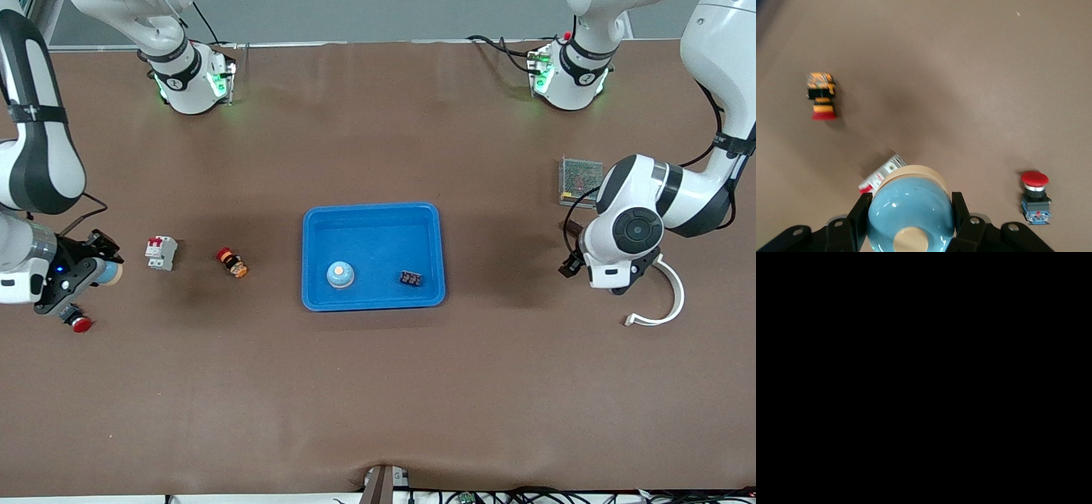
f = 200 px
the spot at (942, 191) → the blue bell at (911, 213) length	28 millimeters
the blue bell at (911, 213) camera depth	119 millimeters
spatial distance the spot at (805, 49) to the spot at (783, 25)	53 millimeters
